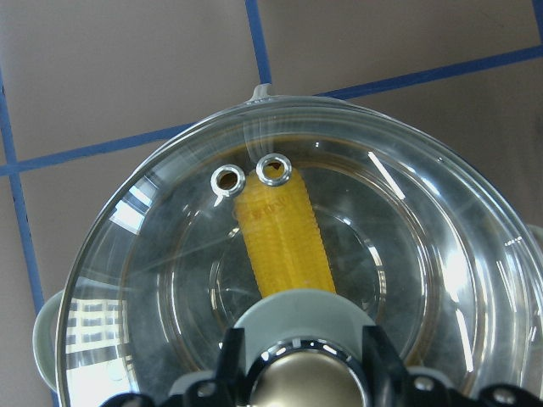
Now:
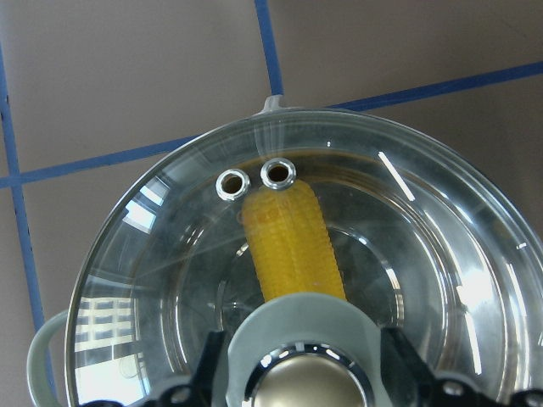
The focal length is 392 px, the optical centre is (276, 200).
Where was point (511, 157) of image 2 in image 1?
[489, 141]
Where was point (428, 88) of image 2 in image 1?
[410, 76]
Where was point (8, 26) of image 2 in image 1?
[3, 18]
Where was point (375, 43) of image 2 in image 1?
[360, 33]
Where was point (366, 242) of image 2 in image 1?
[350, 223]
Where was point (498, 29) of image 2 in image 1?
[477, 19]
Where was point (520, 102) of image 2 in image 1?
[497, 89]
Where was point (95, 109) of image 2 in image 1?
[90, 99]
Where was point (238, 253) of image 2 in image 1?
[230, 234]
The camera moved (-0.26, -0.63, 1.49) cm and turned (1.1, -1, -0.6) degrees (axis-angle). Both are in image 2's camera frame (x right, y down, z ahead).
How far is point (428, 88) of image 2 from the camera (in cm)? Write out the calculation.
In image 1: (410, 76)
Lens distortion: small
Without the rotation = (410, 76) rotated by (-1.1, 1, 0.6) degrees = (418, 85)
Parallax in x = 418 − 428 = -10 px
Pixels from centre = 418 − 276 = 142 px
Depth = (focal length × move right − pixels from centre × move ahead) / parallax = (392 × (-0.26) − 142 × 1.49) / (-10) = (-101.92 − 211.58) / (-10) = -313.5 / (-10) = 31.4 cm
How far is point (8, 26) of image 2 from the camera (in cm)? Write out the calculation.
In image 1: (3, 18)
Lens distortion: small
Without the rotation = (3, 18) rotated by (-1.1, 1, 0.6) degrees = (17, 26)
Parallax in x = 17 − 8 = 9 px, too small to triangulate
Estimated depth ≈ 35.3 cm
